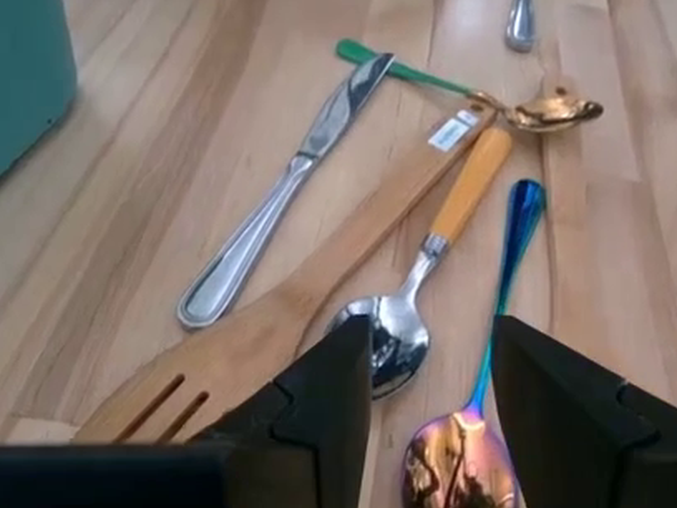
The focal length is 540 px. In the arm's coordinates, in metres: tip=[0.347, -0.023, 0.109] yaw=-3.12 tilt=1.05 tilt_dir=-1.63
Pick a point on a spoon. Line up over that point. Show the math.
Spoon: at (460, 483)
Where the gripper would land: (375, 497)
Gap right in the picture ~ 0.028 m
Gap up in the picture ~ 0.001 m
Picture right, in the arm's axes = (cos(yaw), sin(yaw)) = (cos(-3.12), sin(-3.12)) = (-1.000, -0.022)
Picture up, in the arm's axes = (-sin(yaw), cos(yaw)) = (0.022, -1.000)
Move = gap right * picture right + gap up * picture up = 0.028 * (-1.000, -0.022) + 0.001 * (0.022, -1.000) = (-0.028, -0.002) m
New position = tip + move = (0.347, -0.023) + (-0.028, -0.002) = (0.319, -0.025) m
Length of the move = sqrt((-0.028)**2 + (-0.002)**2) = 0.028 m
Lined up before moving (within 0.02 m)? 0.028 >= 0.02, so no
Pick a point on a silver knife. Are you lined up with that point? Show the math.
Silver knife: at (209, 296)
Where the gripper would land: (375, 497)
Gap right in the picture ~ -0.073 m
Gap up in the picture ~ 0.077 m
Picture right, in the arm's axes = (cos(yaw), sin(yaw)) = (cos(-3.12), sin(-3.12)) = (-1.000, -0.022)
Picture up, in the arm's axes = (-sin(yaw), cos(yaw)) = (0.022, -1.000)
Move = gap right * picture right + gap up * picture up = -0.073 * (-1.000, -0.022) + 0.077 * (0.022, -1.000) = (0.075, -0.075) m
New position = tip + move = (0.347, -0.023) + (0.075, -0.075) = (0.422, -0.098) m
Length of the move = sqrt(0.075**2 + (-0.075)**2) = 0.106 m
Lined up (within 0.02 m)? 0.106 >= 0.02, so no
